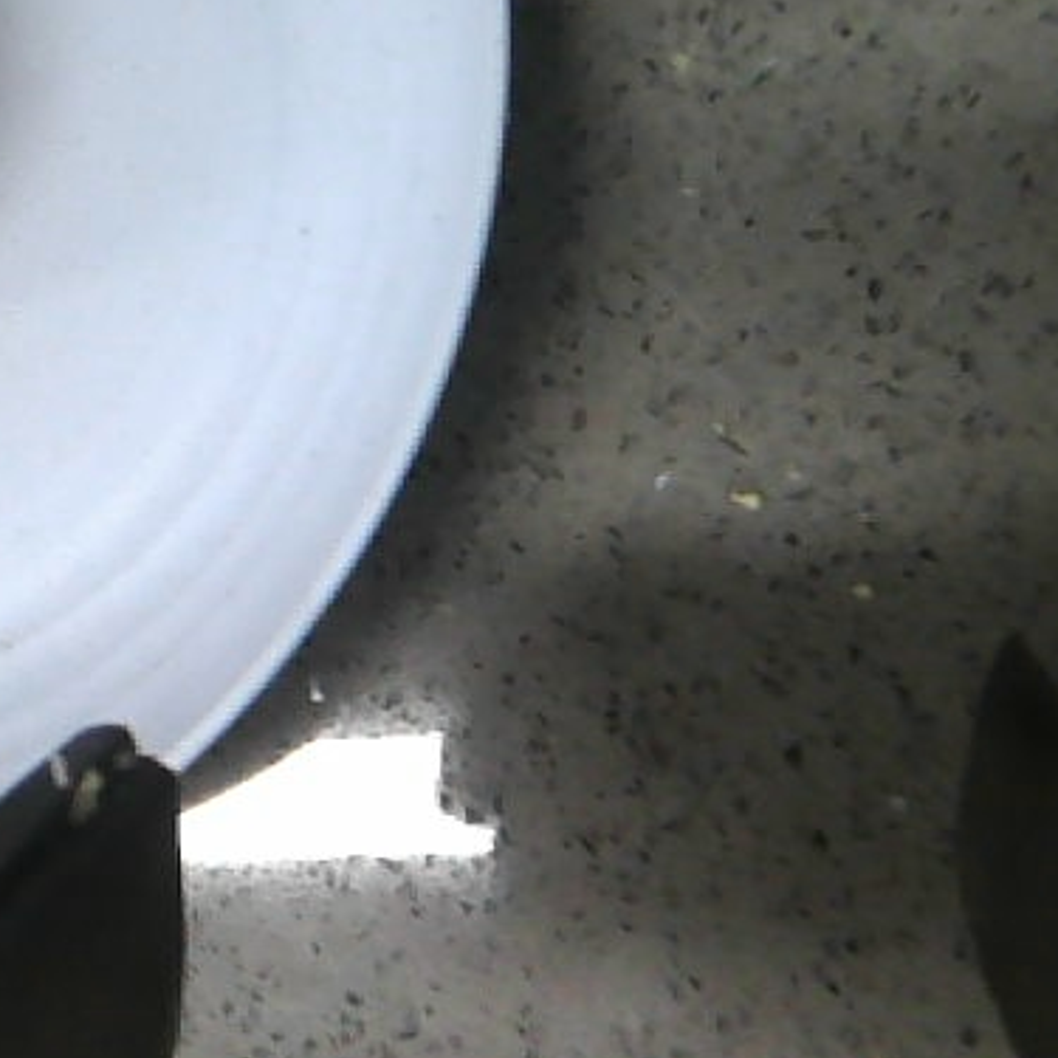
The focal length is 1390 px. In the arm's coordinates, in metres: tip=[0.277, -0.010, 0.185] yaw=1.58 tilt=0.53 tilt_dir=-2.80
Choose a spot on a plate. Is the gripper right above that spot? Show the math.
Plate: pixel (55, 466)
Spot straight below the gripper: (670, 744)
Gap right in the image ≈ -0.087 m
Gap up in the image ≈ 0.041 m
Image right, in the arm's axes = (cos(yaw), sin(yaw)) = (cos(1.58), sin(1.58)) = (-0.009, 1.000)
Image up, in the arm's axes = (-sin(yaw), cos(yaw)) = (-1.000, -0.009)
Move = gap right · image right + gap up · image up = -0.087 · (-0.009, 1.000) + 0.041 · (-1.000, -0.009) = (-0.040, -0.087) m
Goal = tip + move = (0.277, -0.010) + (-0.040, -0.087) = (0.237, -0.097) m
Length of the move = √((-0.040)² + (-0.087)²) = 0.096 m
Lined up (within 0.02 m)? 0.096 ≥ 0.02, so no
